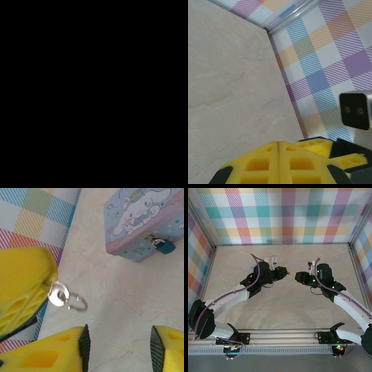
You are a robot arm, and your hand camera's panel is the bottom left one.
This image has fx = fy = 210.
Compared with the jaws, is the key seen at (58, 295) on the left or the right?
left
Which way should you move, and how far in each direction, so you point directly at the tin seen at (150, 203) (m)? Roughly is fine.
0.05 metres to the right, 0.00 metres up
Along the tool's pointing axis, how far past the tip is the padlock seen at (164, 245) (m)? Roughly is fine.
0.26 metres
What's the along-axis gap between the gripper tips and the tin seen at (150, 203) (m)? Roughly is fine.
0.27 metres
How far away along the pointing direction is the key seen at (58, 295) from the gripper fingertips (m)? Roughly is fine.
0.03 metres
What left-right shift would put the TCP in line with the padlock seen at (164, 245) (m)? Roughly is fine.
0.08 metres to the right
